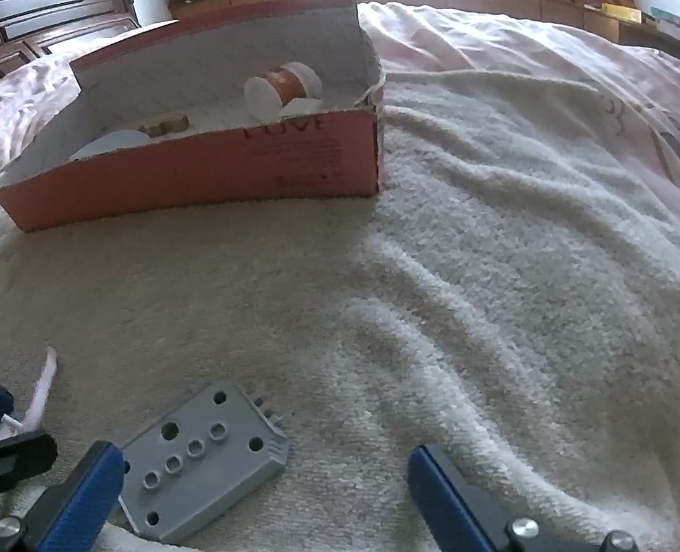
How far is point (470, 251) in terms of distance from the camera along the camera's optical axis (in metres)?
0.178

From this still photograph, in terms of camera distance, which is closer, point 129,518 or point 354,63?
point 129,518

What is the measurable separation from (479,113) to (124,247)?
271 mm

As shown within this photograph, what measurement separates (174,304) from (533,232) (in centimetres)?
18.1

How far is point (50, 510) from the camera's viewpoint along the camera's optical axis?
0.056 m

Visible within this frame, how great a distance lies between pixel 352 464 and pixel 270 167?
0.149 metres

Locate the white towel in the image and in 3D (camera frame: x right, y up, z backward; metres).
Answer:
(470, 300), at (0.056, -0.009, -0.159)

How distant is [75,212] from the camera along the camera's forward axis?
219 mm

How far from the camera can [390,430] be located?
0.125 metres

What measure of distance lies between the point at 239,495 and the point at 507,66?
1.415 ft

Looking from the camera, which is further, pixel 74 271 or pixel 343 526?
pixel 74 271

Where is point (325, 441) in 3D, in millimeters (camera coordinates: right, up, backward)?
(-4, -56, -124)

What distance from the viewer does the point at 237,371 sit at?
143mm

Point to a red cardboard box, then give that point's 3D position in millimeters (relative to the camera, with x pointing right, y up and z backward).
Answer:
(205, 174), at (-71, 58, -198)

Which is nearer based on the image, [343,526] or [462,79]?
[343,526]

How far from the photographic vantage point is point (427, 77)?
1.056 ft

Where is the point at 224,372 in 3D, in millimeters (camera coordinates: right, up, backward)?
(-45, -38, -143)

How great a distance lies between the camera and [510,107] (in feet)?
0.945

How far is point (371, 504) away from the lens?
10.9cm
